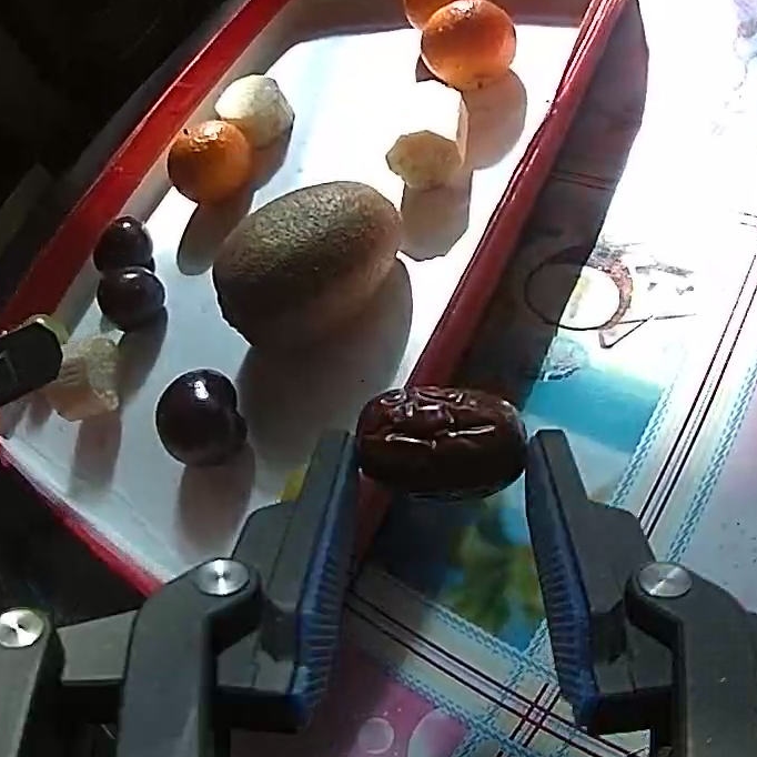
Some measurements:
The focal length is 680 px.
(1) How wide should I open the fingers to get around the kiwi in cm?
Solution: Roughly 5.9 cm.
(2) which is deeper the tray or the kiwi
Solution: The tray.
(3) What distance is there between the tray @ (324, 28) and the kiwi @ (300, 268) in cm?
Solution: Roughly 20.2 cm.
